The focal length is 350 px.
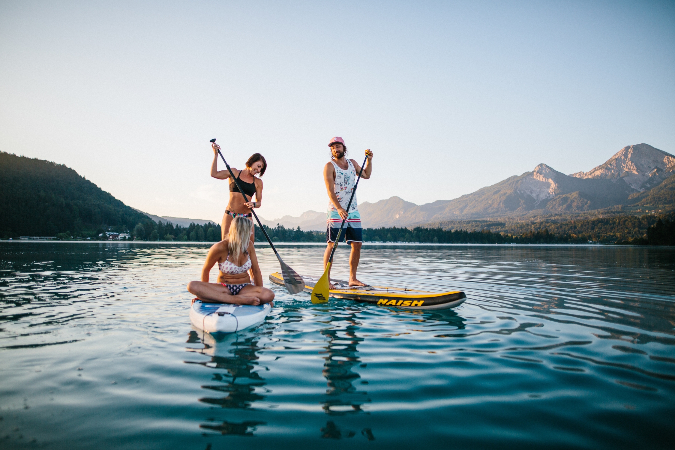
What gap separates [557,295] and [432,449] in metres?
8.95

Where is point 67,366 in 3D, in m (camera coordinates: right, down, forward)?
(-3.23, 1.69, 4.20)

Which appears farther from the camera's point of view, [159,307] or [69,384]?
[159,307]

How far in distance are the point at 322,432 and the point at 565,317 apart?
6.29m

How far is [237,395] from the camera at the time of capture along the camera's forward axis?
3.43 meters

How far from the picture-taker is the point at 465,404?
331 cm

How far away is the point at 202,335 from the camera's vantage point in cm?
559

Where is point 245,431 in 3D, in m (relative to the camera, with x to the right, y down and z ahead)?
(-0.74, 1.66, 2.82)

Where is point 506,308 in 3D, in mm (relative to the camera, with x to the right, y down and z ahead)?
(3788, 1869, 7891)

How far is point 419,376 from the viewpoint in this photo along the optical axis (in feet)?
13.0

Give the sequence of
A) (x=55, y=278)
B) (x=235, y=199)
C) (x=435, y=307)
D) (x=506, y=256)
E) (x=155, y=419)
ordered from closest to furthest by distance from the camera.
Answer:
1. (x=155, y=419)
2. (x=435, y=307)
3. (x=235, y=199)
4. (x=55, y=278)
5. (x=506, y=256)

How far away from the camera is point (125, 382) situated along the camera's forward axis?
3.79m

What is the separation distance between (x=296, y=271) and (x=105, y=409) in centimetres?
1373

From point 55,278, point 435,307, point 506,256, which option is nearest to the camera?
point 435,307

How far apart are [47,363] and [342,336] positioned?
3832 mm

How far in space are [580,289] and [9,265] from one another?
2546 centimetres

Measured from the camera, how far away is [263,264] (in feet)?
69.3

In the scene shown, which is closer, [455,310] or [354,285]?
[455,310]

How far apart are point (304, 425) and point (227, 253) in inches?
171

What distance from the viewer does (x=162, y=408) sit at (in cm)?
321

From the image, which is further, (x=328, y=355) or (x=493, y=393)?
(x=328, y=355)

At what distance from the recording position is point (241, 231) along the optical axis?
6.54 meters

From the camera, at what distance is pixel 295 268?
18.8 meters
